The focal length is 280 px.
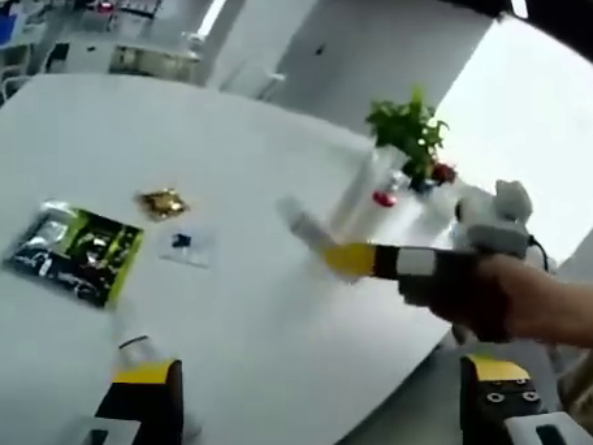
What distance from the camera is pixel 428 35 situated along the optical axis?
2118mm

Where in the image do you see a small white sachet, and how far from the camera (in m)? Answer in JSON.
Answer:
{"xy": [185, 246], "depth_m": 0.313}

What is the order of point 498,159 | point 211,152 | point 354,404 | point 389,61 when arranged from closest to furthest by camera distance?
point 354,404
point 211,152
point 498,159
point 389,61

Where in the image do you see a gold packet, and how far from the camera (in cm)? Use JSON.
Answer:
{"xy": [161, 202], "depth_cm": 35.5}

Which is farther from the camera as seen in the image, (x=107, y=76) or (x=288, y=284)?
(x=107, y=76)

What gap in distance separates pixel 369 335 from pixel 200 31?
5.308 m

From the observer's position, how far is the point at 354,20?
2.514m

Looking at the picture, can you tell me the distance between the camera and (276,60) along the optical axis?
8.835ft

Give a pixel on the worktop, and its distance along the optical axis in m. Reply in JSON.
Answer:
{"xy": [259, 355], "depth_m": 0.243}

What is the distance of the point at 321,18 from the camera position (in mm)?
2712

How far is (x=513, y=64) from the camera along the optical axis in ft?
5.219

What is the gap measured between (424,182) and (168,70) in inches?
165.54

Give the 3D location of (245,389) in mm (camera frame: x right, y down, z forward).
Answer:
(-48, 146, 207)

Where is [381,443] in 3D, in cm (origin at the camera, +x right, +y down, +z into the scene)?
(9.0, 23.8, 21.7)

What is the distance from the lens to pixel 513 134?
1707mm

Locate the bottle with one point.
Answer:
[306,224]

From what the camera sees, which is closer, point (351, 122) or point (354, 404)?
point (354, 404)

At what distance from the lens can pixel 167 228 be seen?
12.74 inches

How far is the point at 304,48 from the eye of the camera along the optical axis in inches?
115.51

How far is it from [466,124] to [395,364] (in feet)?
8.110

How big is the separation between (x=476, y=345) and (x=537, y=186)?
85.76 inches
